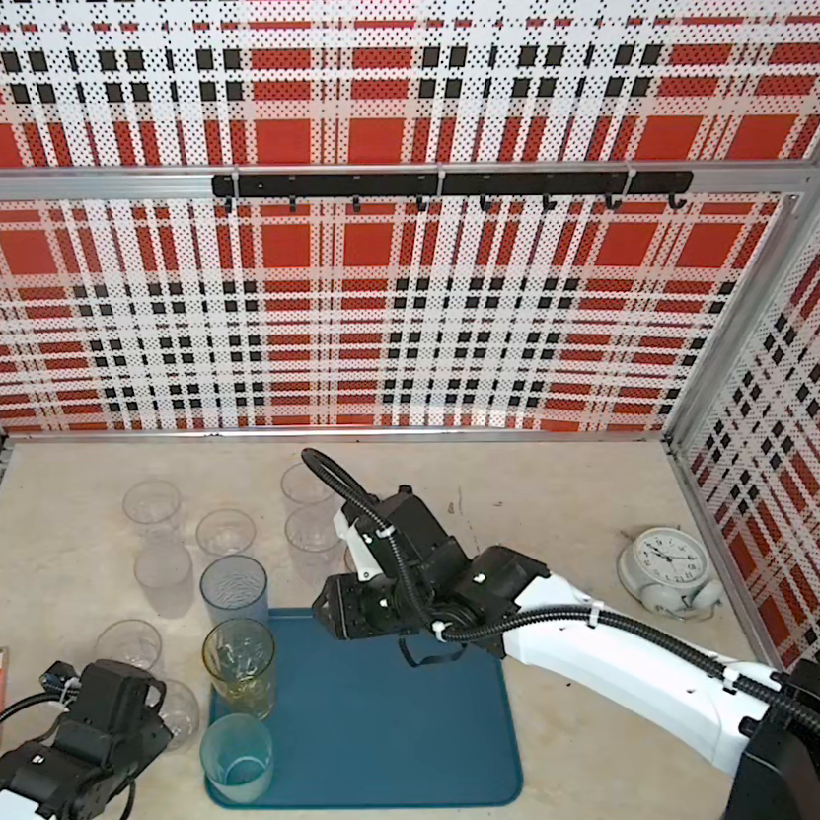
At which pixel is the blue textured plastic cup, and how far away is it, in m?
(233, 585), 0.942 m
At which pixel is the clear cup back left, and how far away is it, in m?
(223, 532), 1.081 m
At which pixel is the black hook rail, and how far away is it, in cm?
(421, 186), 89.6 cm
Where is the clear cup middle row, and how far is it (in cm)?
(225, 532), 108.2 cm
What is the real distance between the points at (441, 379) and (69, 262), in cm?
61.5
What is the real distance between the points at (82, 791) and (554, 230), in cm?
90.0
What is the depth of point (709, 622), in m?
0.971
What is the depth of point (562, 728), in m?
0.907
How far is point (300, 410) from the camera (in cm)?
127.5
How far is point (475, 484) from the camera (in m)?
1.166
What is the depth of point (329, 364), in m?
1.186
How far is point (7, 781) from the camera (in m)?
0.577
